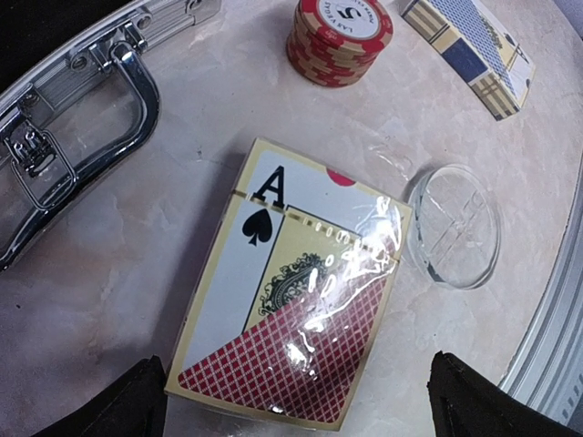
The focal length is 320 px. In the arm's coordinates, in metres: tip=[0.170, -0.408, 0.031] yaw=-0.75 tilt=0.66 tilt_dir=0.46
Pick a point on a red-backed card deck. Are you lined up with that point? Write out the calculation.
Red-backed card deck: at (286, 309)
Going straight down, the gripper lands at: (292, 373)
Gap right in the picture ≈ -0.002 m
Gap up in the picture ≈ 0.023 m
Picture right, in the arm's axes = (cos(yaw), sin(yaw)) = (cos(-0.75), sin(-0.75)) = (0.732, -0.682)
Picture up, in the arm's axes = (-sin(yaw), cos(yaw)) = (0.682, 0.732)
Move = gap right * picture right + gap up * picture up = -0.002 * (0.732, -0.682) + 0.023 * (0.682, 0.732) = (0.014, 0.018) m
Goal = tip + move = (0.170, -0.408) + (0.014, 0.018) = (0.184, -0.390) m
Distance to move = sqrt(0.014^2 + 0.018^2) = 0.023 m
Lined up (within 0.02 m)? 0.023 >= 0.02, so no
